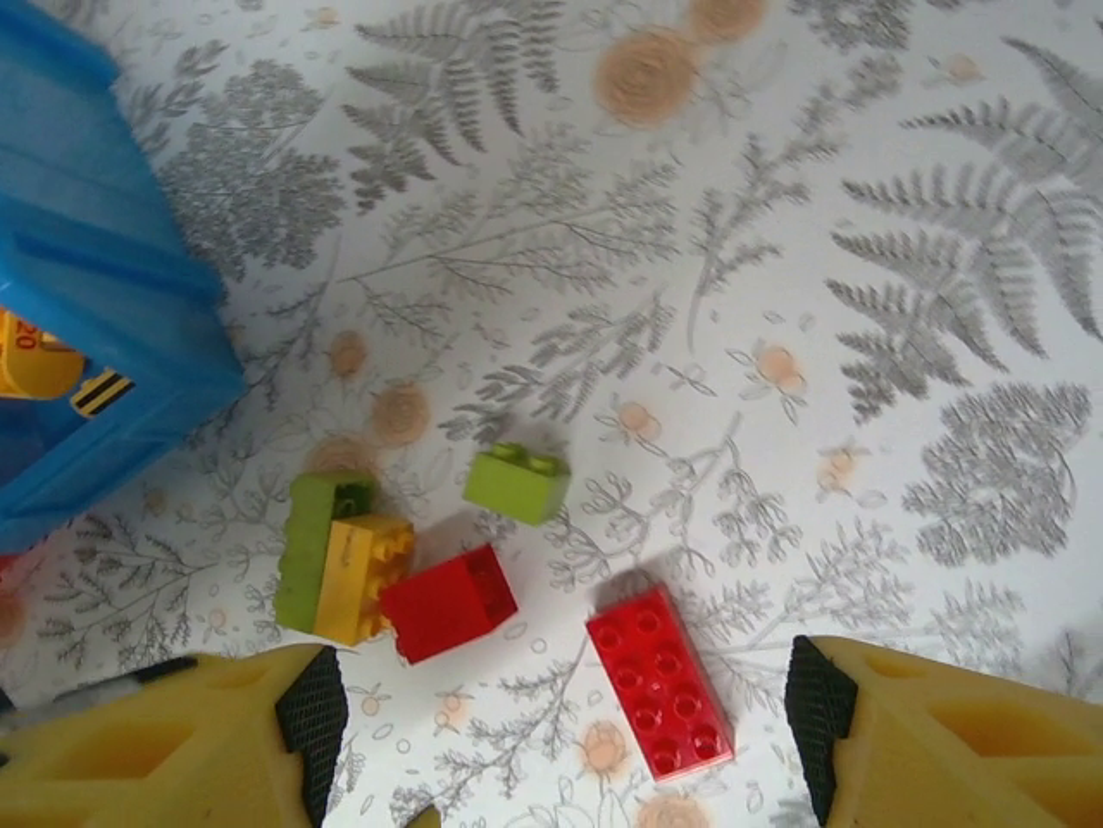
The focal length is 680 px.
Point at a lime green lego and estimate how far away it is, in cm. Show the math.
Position in the image: (519, 483)
Opposite edges: (473, 466), (562, 499)
Apparent span = √((562 - 473)² + (499 - 466)²) = 95 px
True span ≈ 3.7 cm
Depth = focal length × true span / apparent span = 680 × 3.7 / 95 = 26.5 cm
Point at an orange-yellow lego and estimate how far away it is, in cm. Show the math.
Position in the image: (369, 551)
Opposite edges: (325, 572), (391, 584)
Apparent span = √((391 - 325)² + (584 - 572)²) = 67 px
True span ≈ 2.7 cm
Depth = focal length × true span / apparent span = 680 × 2.7 / 67 = 27.4 cm
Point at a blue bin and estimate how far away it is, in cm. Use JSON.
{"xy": [97, 271], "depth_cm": 25.7}
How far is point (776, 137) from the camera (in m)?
0.26
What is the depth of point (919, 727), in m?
0.07
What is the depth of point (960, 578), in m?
0.24
